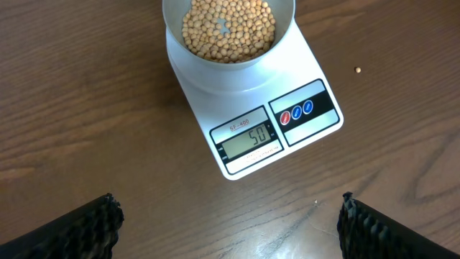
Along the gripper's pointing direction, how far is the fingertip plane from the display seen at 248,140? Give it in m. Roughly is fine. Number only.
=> 0.16
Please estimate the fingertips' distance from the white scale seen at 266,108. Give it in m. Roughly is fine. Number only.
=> 0.18
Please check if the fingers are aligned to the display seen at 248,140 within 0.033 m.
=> no
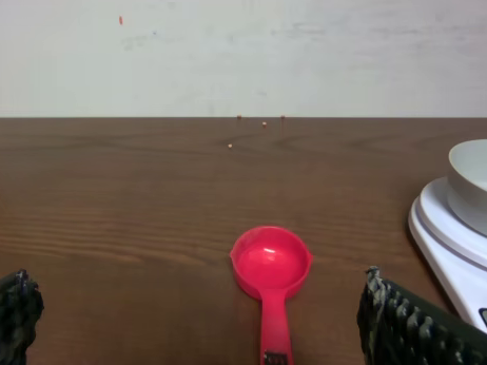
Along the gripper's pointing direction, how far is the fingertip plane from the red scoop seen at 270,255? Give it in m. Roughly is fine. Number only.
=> 0.17
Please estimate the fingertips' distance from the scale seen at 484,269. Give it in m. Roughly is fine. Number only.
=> 0.28
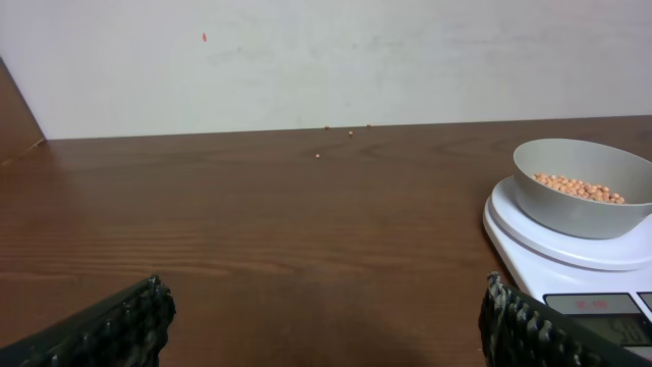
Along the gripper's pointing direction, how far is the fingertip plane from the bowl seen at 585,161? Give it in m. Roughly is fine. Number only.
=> 0.24
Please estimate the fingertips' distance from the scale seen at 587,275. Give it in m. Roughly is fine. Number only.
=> 0.28
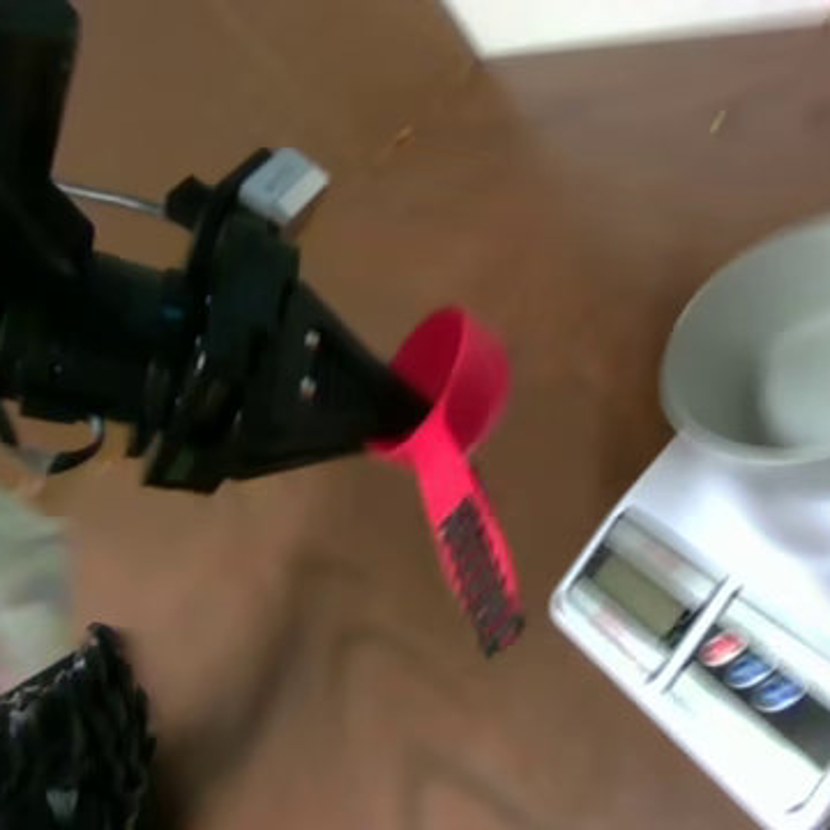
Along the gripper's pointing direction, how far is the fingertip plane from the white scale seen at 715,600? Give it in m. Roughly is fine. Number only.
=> 0.18
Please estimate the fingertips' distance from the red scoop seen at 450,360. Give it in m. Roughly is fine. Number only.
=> 0.20
